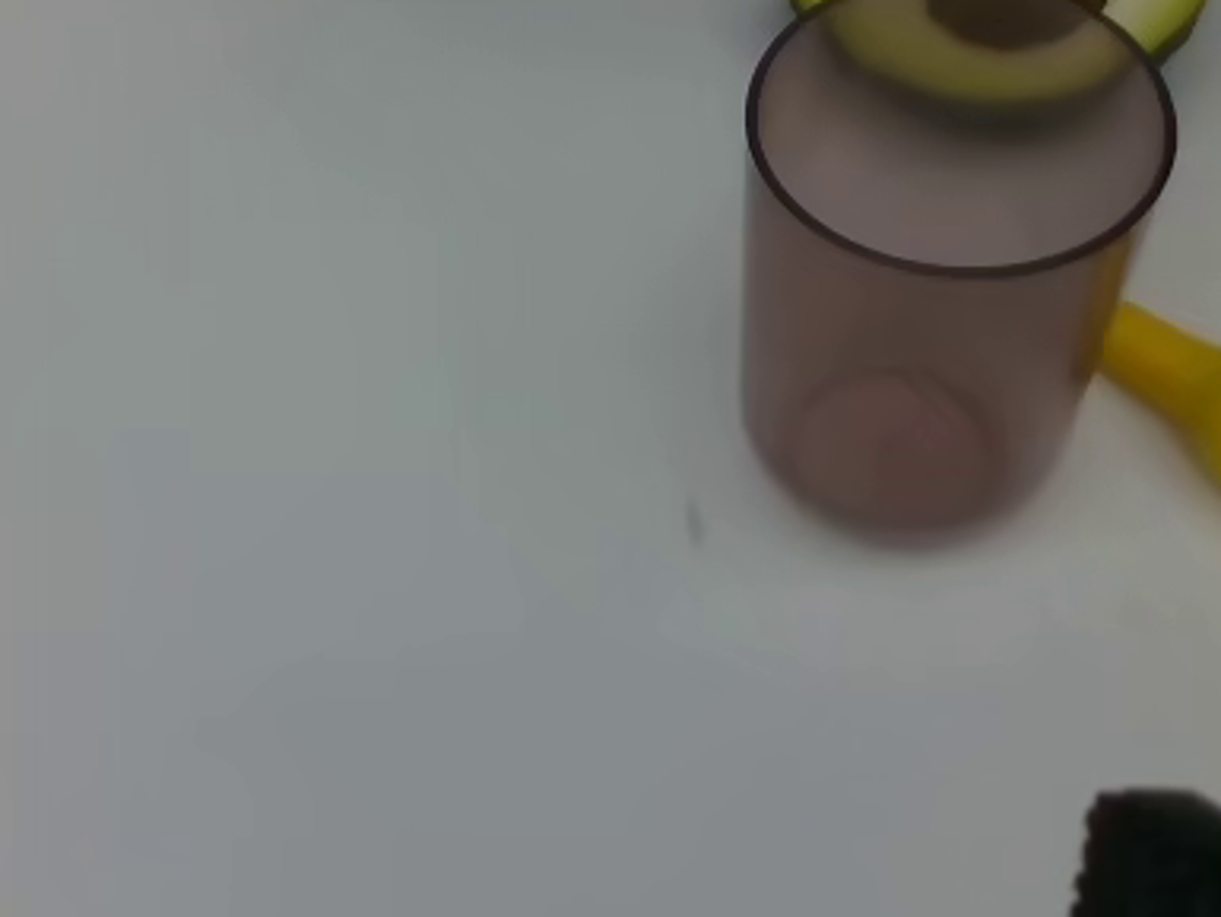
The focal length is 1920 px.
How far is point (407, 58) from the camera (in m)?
0.455
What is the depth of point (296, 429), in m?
0.395
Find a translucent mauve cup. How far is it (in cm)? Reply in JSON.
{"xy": [953, 195], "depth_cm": 34.4}
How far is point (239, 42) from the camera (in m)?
0.461
